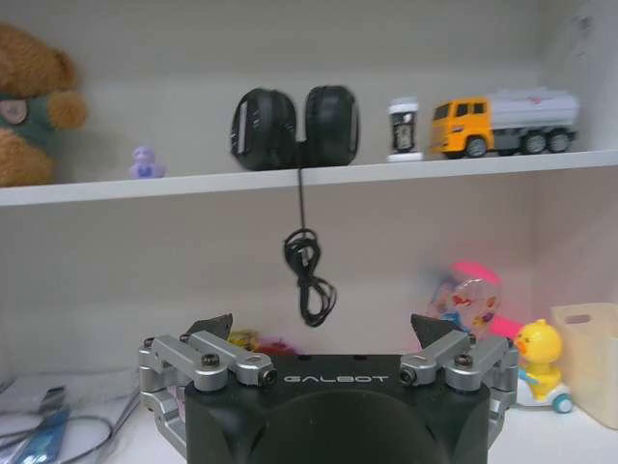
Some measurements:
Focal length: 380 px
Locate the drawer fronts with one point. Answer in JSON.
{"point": null}

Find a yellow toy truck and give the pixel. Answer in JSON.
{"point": [504, 120]}

